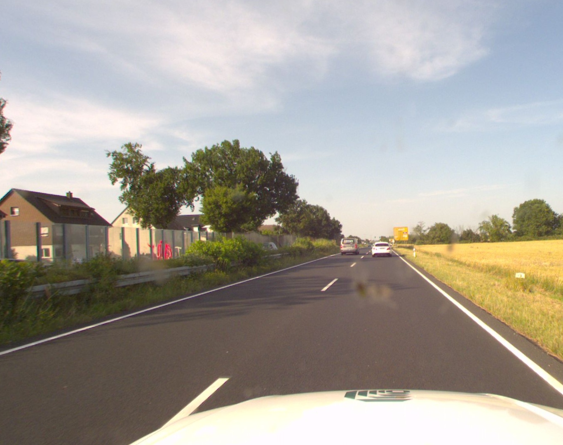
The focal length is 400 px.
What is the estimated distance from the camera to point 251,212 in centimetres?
6961

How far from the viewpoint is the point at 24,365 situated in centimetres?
605

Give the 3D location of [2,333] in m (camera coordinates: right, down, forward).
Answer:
(-4.35, 1.79, 7.59)

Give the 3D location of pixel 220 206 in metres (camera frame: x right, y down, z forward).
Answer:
(-8.55, -2.31, 64.66)

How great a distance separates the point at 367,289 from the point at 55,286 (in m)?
7.91

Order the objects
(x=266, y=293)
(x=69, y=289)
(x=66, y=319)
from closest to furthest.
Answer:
(x=66, y=319) → (x=69, y=289) → (x=266, y=293)

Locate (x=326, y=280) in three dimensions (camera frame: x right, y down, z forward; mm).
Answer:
(1851, 2257, 15742)

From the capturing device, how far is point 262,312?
9080 mm

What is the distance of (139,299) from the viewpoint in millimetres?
11348

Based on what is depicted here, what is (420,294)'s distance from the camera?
34.6ft

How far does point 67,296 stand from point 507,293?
1072 centimetres

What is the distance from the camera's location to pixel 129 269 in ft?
40.2

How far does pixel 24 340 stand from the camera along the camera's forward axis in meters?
7.41

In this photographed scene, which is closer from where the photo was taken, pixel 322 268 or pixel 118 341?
pixel 118 341

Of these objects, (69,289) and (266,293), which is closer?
(69,289)

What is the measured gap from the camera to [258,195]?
254 ft

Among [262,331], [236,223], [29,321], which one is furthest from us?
[236,223]

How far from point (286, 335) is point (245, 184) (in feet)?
222

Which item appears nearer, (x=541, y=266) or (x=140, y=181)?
(x=541, y=266)

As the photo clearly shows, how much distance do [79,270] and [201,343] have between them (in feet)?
18.7

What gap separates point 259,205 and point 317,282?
59549 mm

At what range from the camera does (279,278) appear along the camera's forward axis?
17533 millimetres

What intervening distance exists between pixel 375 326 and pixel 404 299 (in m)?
3.28
